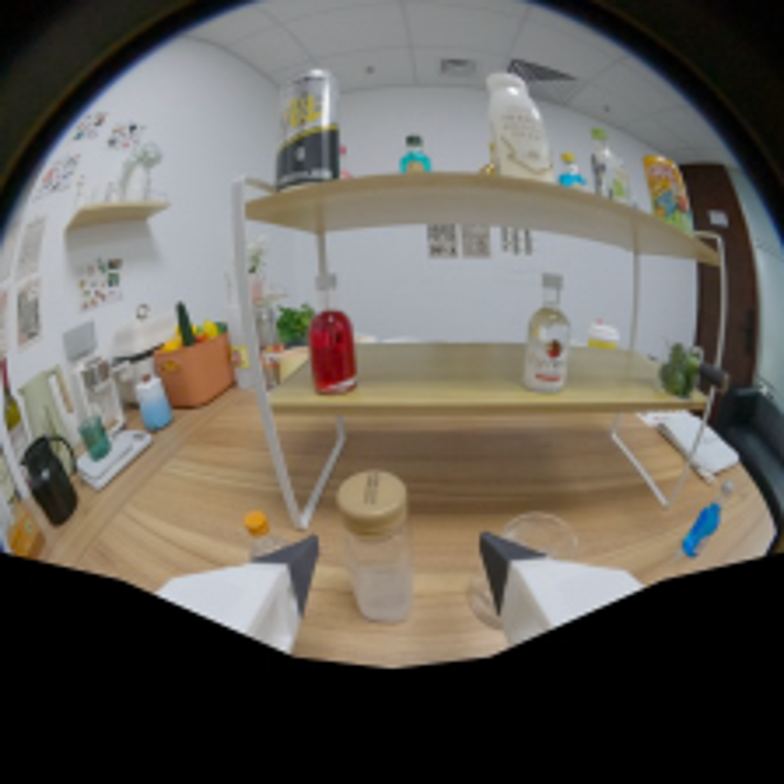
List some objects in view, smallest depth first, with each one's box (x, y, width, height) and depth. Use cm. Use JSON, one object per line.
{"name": "glass jar with lid", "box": [336, 469, 77, 154], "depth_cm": 15.3}
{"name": "clear glass bowl", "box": [466, 511, 112, 119], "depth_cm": 21.1}
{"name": "white bottle", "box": [522, 273, 48, 119], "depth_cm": 21.8}
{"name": "red liquid bottle", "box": [308, 280, 49, 116], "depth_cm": 23.8}
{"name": "two-tier wooden shelf rack", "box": [231, 172, 493, 356], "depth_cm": 28.5}
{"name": "orange basket", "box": [154, 332, 80, 78], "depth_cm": 60.0}

